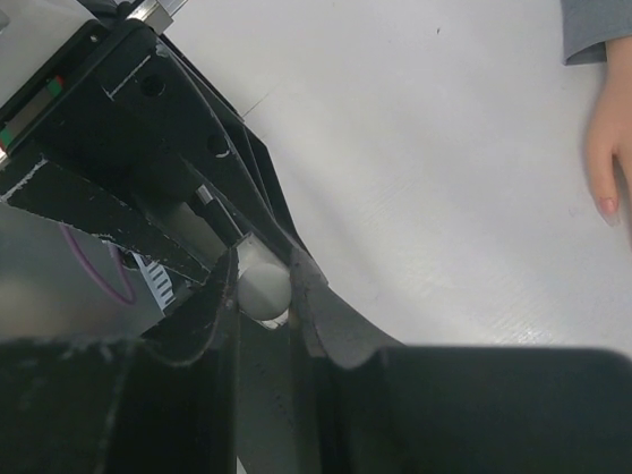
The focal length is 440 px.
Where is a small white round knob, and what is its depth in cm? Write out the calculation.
Pixel: (263, 287)
Edges: (264, 263), (264, 320)
Size in pixels = 320 - 263 = 57 px
Physical size ≈ 2.2 cm
Distance = focal length * physical size / size in pixels = 440 * 2.2 / 57 = 17.0 cm
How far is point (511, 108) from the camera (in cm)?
42.5
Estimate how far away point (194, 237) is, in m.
0.184
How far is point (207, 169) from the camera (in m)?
0.160
